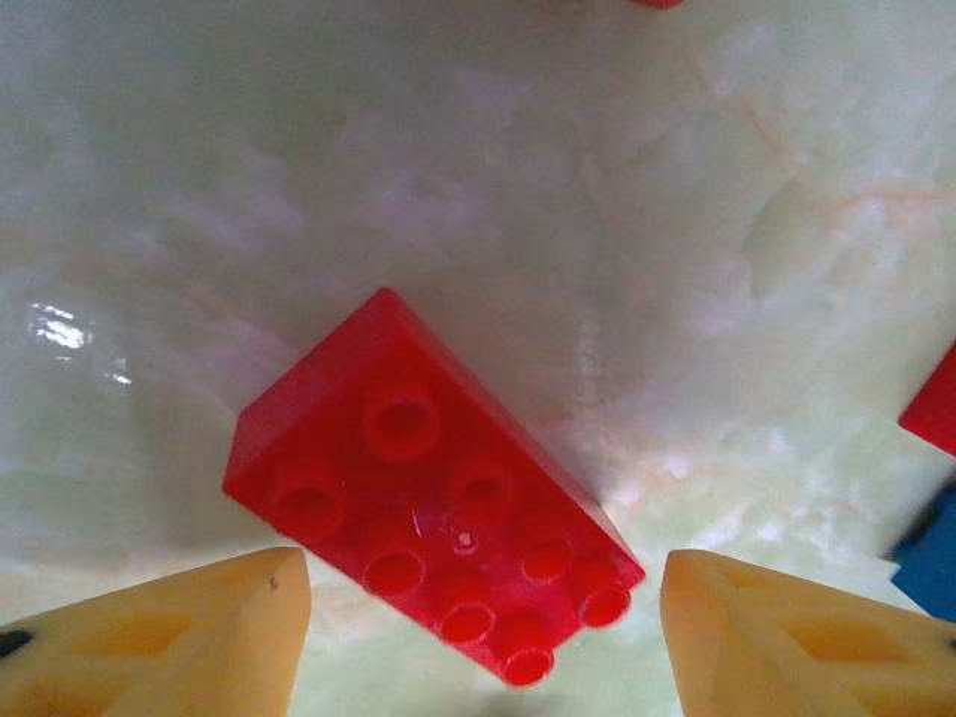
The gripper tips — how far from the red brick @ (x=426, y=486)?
2.0cm

